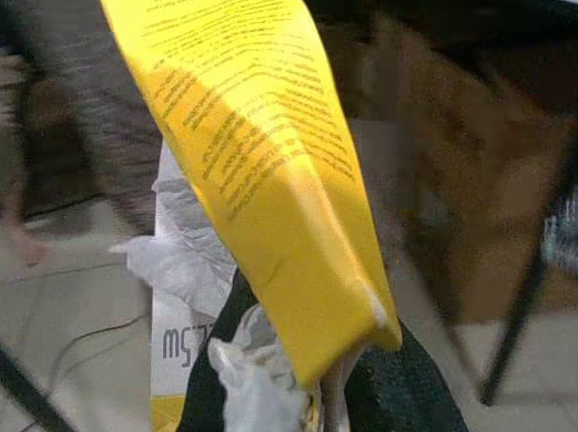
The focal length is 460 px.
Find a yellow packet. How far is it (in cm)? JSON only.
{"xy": [216, 38], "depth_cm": 8.3}
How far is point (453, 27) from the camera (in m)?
0.844
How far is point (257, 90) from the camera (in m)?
0.072
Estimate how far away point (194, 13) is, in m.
0.088
